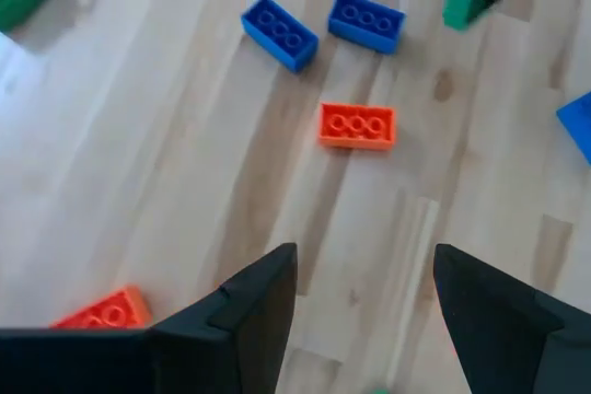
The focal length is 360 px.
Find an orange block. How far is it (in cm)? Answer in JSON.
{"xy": [357, 126], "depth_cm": 30.5}
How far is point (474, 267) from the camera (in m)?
0.09
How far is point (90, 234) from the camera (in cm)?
28.3
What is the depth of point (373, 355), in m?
0.28
